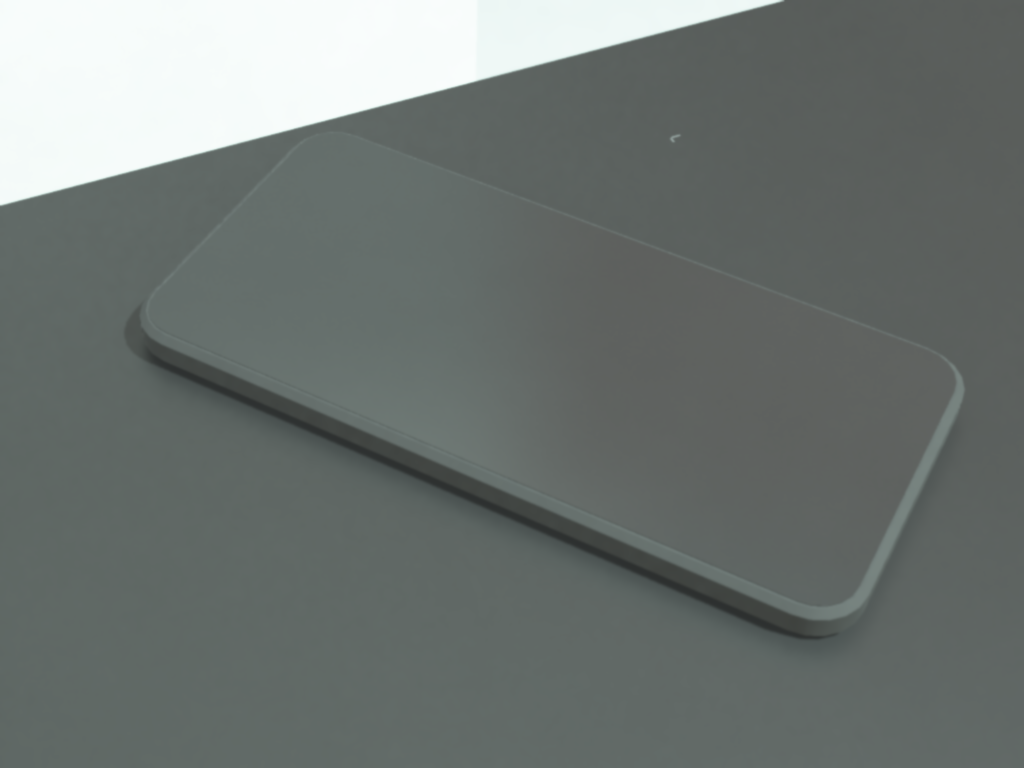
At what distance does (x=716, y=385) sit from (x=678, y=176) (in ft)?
0.25

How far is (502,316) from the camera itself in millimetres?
370

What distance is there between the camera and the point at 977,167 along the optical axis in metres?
0.42

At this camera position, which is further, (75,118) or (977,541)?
(75,118)

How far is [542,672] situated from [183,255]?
13.4 centimetres

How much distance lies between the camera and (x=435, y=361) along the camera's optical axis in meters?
0.36

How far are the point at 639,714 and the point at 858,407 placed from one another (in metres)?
0.08

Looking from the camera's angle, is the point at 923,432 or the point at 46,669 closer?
the point at 46,669

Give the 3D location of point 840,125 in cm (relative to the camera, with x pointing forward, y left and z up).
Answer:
(43.1, -8.0, 6.3)

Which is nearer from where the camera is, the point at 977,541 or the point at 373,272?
the point at 977,541

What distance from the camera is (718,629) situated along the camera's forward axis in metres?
0.33

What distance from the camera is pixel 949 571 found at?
13.31 inches

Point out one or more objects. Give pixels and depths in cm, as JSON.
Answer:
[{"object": "phone", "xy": [568, 375], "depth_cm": 35.9}]

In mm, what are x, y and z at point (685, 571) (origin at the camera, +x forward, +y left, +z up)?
(329, -32, -35)

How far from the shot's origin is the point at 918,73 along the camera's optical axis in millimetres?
446

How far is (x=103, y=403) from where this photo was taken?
360 mm

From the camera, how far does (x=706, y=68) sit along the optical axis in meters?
0.45

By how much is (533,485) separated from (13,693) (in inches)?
4.04
